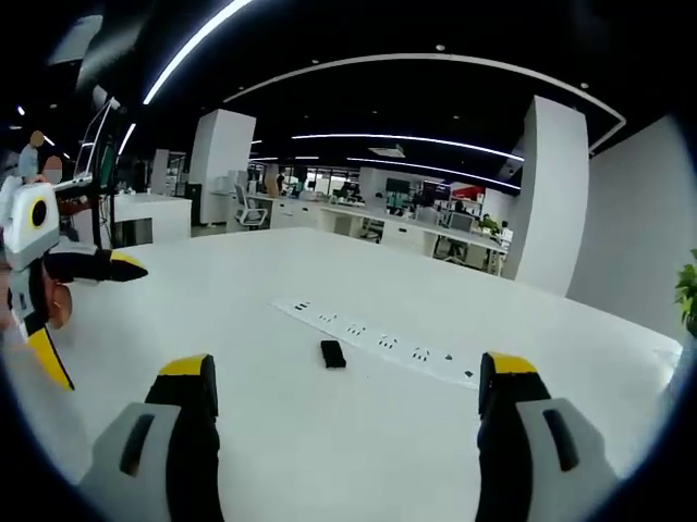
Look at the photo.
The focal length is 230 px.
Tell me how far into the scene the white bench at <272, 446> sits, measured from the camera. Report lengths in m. 0.11 m
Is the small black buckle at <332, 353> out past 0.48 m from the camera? no
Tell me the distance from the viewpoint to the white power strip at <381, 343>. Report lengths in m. 0.26 m
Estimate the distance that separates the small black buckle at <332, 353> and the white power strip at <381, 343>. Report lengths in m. 0.07 m
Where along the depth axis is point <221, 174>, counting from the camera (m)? 3.99 m
